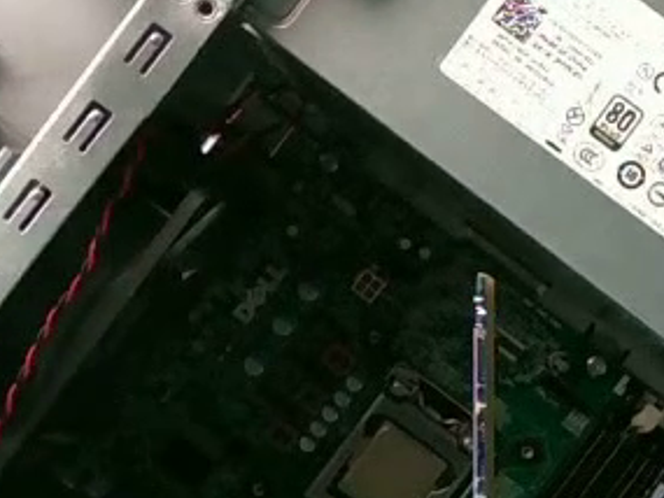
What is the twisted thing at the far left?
Red and dark twisted wires
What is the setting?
Inside an open desktop computer
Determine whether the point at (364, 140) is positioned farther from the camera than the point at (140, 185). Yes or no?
yes
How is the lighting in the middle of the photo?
Dim and heavily shadowed
